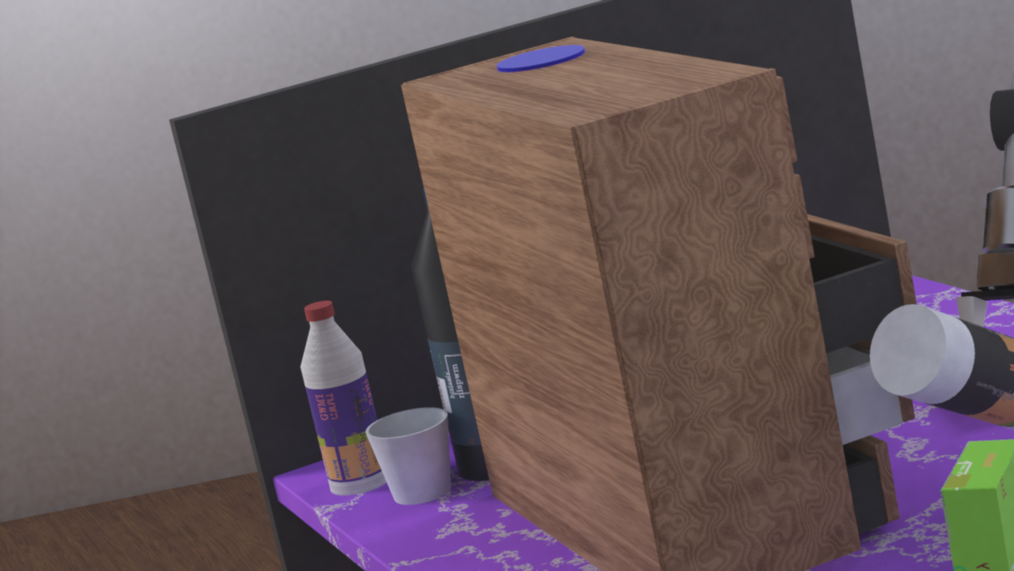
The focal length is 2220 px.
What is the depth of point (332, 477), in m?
2.38
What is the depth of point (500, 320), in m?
2.10
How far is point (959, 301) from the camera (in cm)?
196.5
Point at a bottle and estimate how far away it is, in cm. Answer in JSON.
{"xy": [340, 403], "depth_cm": 234.8}
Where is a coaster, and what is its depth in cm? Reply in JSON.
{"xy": [540, 59], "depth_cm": 212.2}
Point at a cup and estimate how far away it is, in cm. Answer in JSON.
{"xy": [413, 453], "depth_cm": 228.2}
